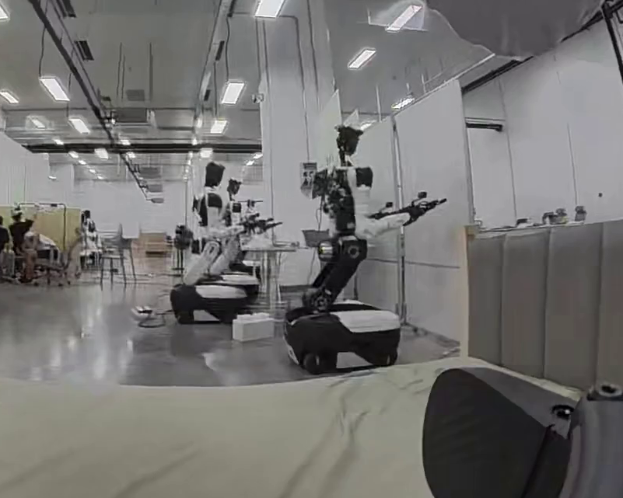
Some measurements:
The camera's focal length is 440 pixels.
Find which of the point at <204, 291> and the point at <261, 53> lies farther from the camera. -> the point at <261, 53>
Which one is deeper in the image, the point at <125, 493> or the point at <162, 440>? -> the point at <162, 440>
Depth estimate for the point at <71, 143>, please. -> 7.49 metres
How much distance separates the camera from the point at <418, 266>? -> 3.54 metres
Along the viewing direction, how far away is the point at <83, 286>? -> 6.43 metres
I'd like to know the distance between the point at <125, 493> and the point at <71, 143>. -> 8.56 metres
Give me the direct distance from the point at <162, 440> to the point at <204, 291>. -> 3.43 metres
